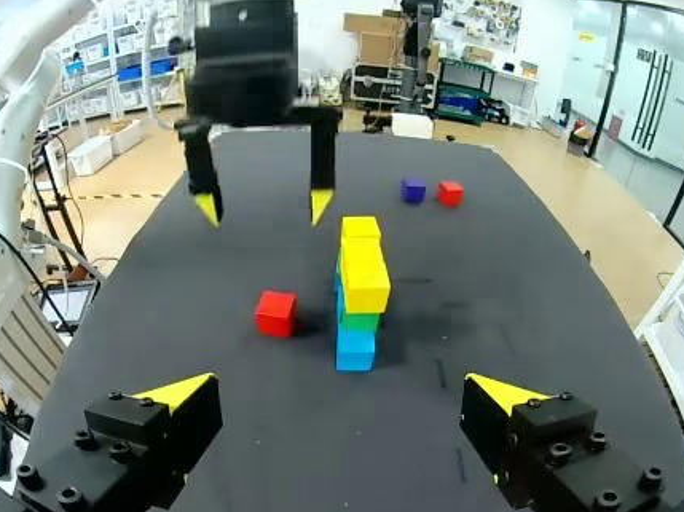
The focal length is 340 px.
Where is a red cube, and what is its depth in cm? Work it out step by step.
Pixel: (276, 305)
Edge pixels: (272, 335), (278, 292)
Size in the image = √((278 - 272)² + (335 - 292)²) = 43 px
Actual size ≈ 4.0 cm
Distance = focal length × actual size / size in the image = 340 × 4.0 / 43 = 31.6 cm
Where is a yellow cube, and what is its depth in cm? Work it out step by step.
Pixel: (365, 273)
Edge pixels: (342, 275), (388, 275)
Size in the image = 388 - 342 = 46 px
Actual size ≈ 3.4 cm
Distance = focal length × actual size / size in the image = 340 × 3.4 / 46 = 25.1 cm
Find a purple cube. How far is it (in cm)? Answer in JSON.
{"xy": [415, 189], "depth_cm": 50.6}
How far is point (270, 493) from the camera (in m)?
0.196
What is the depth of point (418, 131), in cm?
252.2
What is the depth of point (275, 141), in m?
0.690
